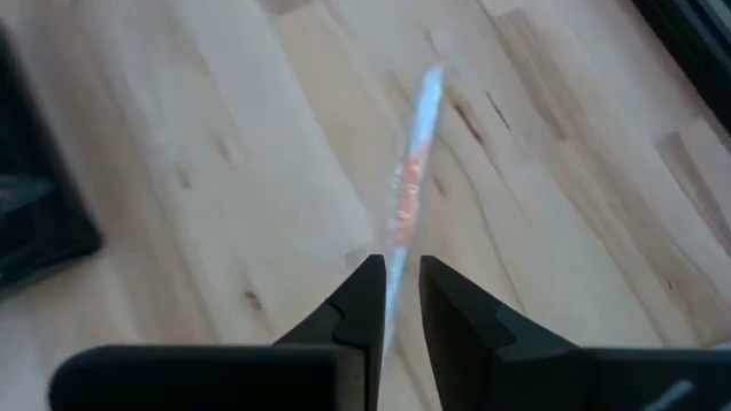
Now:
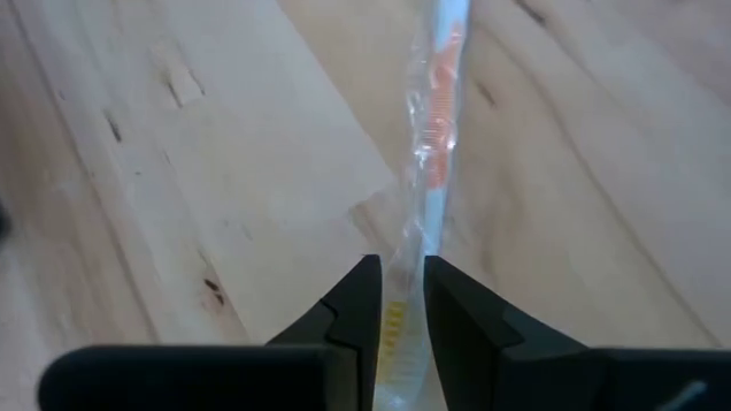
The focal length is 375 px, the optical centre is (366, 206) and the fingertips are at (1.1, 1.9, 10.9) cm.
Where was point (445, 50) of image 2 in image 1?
[417, 151]
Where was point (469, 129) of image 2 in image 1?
[426, 208]
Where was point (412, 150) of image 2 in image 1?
[388, 217]
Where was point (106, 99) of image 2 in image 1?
[176, 156]
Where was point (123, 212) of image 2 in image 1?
[188, 238]
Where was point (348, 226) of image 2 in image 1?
[343, 265]
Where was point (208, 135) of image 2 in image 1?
[252, 190]
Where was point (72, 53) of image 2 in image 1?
[150, 115]
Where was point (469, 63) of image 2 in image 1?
[431, 163]
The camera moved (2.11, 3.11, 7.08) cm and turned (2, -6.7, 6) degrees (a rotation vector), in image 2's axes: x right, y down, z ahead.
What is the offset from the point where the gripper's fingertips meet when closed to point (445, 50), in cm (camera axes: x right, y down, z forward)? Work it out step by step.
Match in image 1: (417, 151)
Lens distortion: small
Corrected for the turn = (417, 151) rotated by (-2, 6.7, -6) degrees = (457, 156)
Shift in y = 156 - 50 = 106 px
Pixels from centre = 156 - 206 = -50 px
Depth = (focal length × move down - pixels from centre × move ahead) / shift = (375 × 3.11 - (-50) × 7.08) / 106 = (1166.25 - (-354)) / 106 = 1520.25 / 106 = 14.3 cm
Right of the camera = (x - centre x) × depth / focal length = (445 - 366) × 14.3 / 375 = 3.0 cm
Down from the camera = (y - centre y) × depth / focal length = (50 - 206) × 14.3 / 375 = -5.9 cm
From the fingertips = (right, down, depth) - fingertips = (3.0, -5.9, 14.3) - (1.1, 1.9, 10.9) = (1.9, -7.8, 3.4) cm
Between the fingers? no
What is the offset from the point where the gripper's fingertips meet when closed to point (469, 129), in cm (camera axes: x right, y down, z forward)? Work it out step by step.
Match in image 1: (426, 208)
Lens distortion: small
Corrected for the turn = (426, 208) rotated by (-2, 6.7, -6) degrees = (473, 213)
Shift in y = 213 - 129 = 84 px
Pixels from centre = 213 - 206 = 7 px
Depth = (focal length × move down - pixels from centre × move ahead) / shift = (375 × 3.11 - 7 × 7.08) / 84 = (1166.25 - 49.56) / 84 = 1116.69 / 84 = 13.3 cm
Right of the camera = (x - centre x) × depth / focal length = (469 - 366) × 13.3 / 375 = 3.7 cm
Down from the camera = (y - centre y) × depth / focal length = (129 - 206) × 13.3 / 375 = -2.7 cm
From the fingertips = (right, down, depth) - fingertips = (3.7, -2.7, 13.3) - (1.1, 1.9, 10.9) = (2.6, -4.6, 2.4) cm
Between the fingers? no
